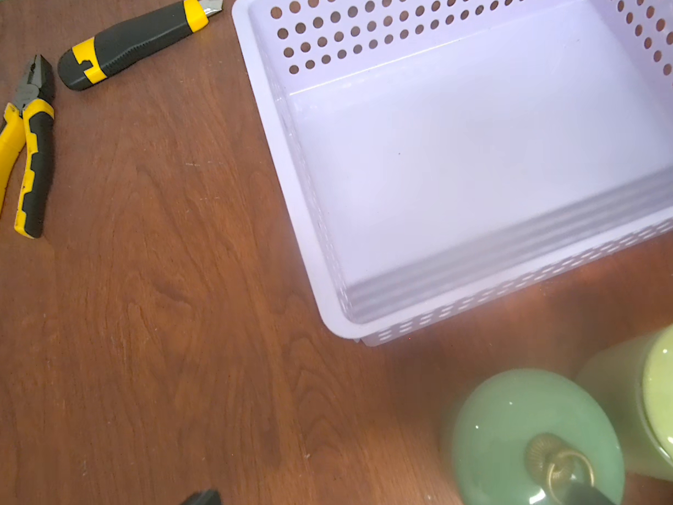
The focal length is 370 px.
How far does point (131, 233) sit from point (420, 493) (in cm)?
29.7

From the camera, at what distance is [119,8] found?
44.9 cm

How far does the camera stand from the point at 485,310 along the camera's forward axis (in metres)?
0.261

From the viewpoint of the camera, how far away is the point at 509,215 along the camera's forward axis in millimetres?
285

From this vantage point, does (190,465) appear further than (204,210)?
No

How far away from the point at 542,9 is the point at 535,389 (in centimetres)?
36.2

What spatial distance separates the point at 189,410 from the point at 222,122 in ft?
0.767

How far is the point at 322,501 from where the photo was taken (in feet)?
0.775

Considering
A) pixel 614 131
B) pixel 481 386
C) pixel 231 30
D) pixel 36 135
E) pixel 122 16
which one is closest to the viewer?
pixel 481 386

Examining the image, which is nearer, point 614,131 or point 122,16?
point 614,131

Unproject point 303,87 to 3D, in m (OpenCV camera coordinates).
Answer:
(-0.026, -0.140, 0.365)

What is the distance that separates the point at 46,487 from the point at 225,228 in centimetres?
20.7

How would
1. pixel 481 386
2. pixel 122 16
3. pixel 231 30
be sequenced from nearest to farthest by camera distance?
pixel 481 386
pixel 231 30
pixel 122 16

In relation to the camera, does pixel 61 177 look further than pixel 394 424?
Yes

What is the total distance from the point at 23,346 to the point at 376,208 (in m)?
0.287

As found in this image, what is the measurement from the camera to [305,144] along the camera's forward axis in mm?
343

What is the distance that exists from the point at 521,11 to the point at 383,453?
1.293 ft

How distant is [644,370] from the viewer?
0.156m

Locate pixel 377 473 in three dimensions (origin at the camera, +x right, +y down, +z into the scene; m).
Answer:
(0.028, 0.140, 0.236)

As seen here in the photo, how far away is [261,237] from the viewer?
1.045 ft

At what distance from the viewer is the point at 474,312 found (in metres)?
0.263

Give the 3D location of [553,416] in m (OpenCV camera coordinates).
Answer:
(0.100, 0.070, 0.150)

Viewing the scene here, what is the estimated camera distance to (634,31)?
31.4 centimetres
